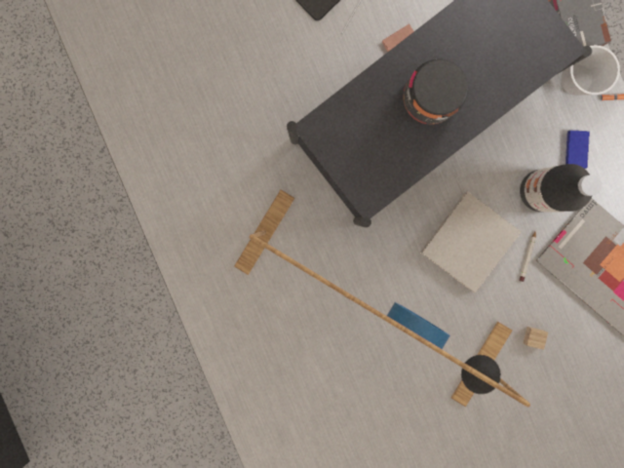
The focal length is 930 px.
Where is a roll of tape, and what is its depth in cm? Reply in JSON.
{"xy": [418, 325], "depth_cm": 131.8}
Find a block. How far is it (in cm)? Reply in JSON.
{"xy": [535, 337], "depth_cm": 162.7}
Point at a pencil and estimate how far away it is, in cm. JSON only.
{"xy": [527, 256], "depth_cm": 164.7}
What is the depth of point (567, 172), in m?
1.439
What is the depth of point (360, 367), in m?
1.660
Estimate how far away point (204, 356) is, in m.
1.659
